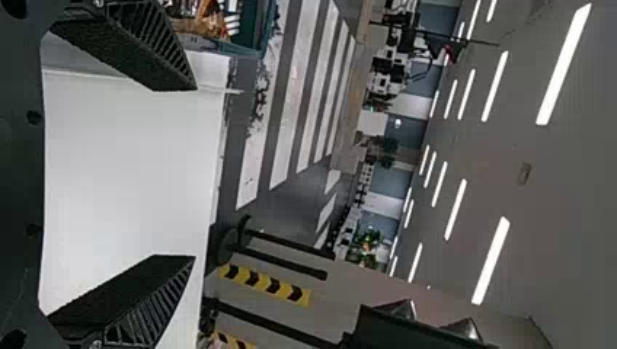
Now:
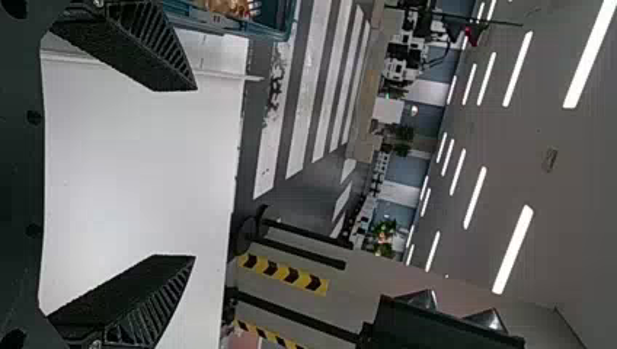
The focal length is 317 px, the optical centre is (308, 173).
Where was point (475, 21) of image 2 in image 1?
[455, 39]
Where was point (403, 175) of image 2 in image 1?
[387, 186]
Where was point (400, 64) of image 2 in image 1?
[385, 78]
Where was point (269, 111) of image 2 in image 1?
[254, 121]
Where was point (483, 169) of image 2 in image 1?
[464, 182]
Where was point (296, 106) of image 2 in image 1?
[281, 117]
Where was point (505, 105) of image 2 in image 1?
[484, 120]
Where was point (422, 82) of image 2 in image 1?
[406, 96]
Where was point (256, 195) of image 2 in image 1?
[239, 205]
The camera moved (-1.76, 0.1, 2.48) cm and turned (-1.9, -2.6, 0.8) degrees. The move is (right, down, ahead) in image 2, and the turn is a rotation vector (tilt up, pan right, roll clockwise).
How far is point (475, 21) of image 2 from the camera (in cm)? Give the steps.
Same point in image 1: (455, 39)
Lens distortion: small
Without the rotation = (455, 39) rotated by (1.9, 2.6, -0.8) degrees = (473, 21)
Parallax in x = 473 - 475 = -2 px, too small to triangulate
Depth ≈ 545.1 cm
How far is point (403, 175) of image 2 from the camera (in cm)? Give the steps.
Same point in image 1: (387, 186)
Lens distortion: small
Without the rotation = (387, 186) rotated by (1.9, 2.6, -0.8) degrees = (403, 174)
Parallax in y = 174 - 175 = -1 px, too small to triangulate
Depth ≈ 1483.4 cm
